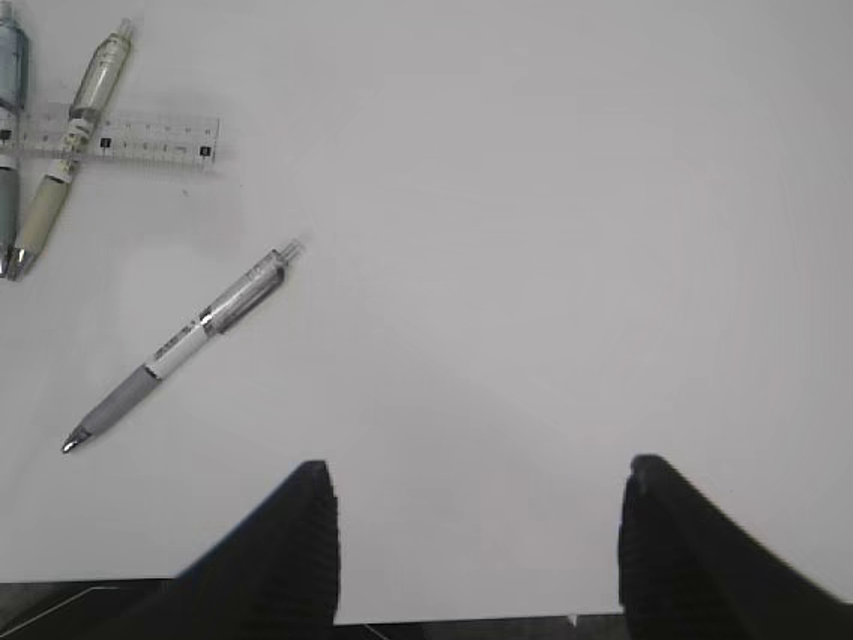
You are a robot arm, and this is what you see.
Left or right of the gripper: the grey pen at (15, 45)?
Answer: left
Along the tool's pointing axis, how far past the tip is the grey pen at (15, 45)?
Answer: around 31.9 cm
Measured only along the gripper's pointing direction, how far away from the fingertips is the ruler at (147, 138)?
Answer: around 30.0 cm
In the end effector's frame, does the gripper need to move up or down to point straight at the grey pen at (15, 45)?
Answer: up
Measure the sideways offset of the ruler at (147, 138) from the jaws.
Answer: 16.7 cm to the left
